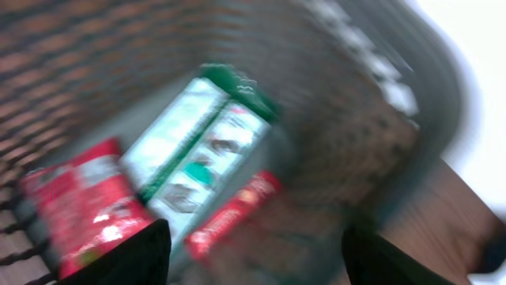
- distance from fingertips to the packet seen at (93, 214)?
[A] 54 centimeters
[B] 28 centimeters
- B
